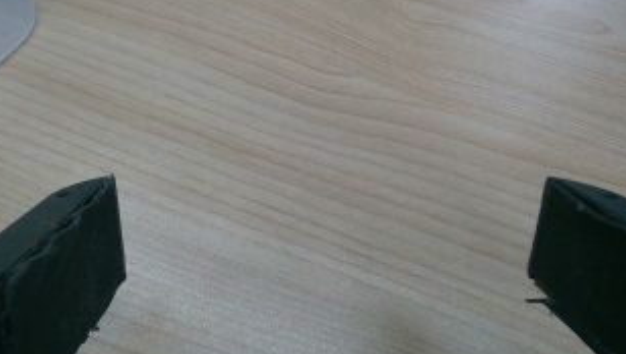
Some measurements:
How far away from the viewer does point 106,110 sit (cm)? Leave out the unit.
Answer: 15.0
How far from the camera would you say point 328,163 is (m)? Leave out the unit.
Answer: 0.156
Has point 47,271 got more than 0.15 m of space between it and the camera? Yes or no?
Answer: No
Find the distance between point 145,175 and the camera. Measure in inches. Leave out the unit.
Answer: 5.5
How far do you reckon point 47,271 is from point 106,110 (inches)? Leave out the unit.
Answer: 4.0
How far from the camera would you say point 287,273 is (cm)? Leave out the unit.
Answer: 13.2
